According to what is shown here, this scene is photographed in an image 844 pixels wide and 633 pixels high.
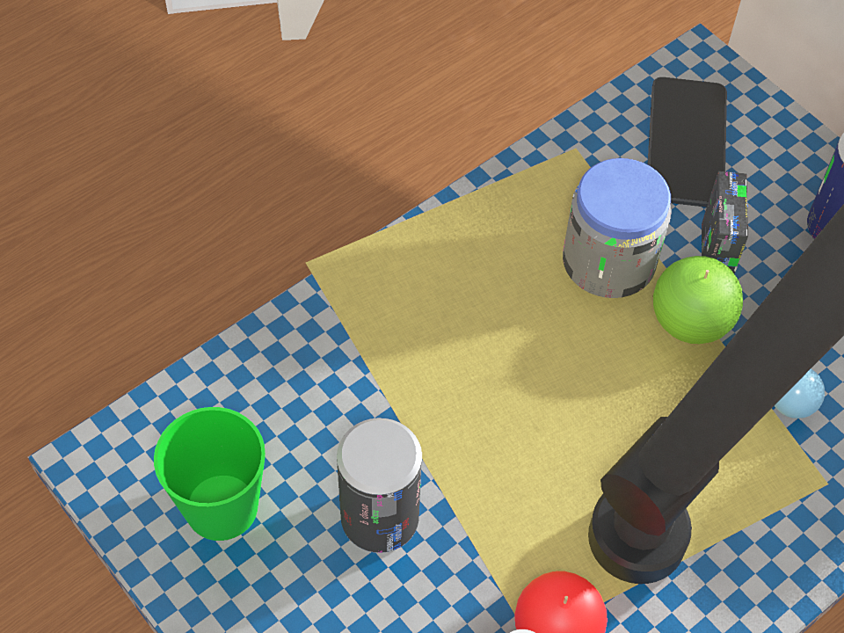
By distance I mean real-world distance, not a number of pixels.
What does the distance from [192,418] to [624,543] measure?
0.365m

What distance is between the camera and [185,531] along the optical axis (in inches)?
47.53

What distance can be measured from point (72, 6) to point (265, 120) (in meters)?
0.433

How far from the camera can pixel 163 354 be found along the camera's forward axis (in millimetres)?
2148

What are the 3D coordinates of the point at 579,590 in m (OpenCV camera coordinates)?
(0.123, 0.213, 1.118)

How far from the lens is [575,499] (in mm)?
1230

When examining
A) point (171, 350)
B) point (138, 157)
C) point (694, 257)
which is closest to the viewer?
point (694, 257)

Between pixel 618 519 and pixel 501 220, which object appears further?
pixel 501 220

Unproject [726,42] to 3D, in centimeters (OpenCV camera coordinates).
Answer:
(53.0, -47.7, 250.4)

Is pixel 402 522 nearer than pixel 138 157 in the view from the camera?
Yes

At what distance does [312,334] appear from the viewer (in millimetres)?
1312

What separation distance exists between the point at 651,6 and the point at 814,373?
142.6 cm

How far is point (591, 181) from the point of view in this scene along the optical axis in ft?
4.187

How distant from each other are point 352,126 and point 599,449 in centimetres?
124.2

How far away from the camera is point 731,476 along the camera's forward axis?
1244mm

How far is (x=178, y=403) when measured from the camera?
1.272 m

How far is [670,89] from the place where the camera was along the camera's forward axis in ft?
4.812
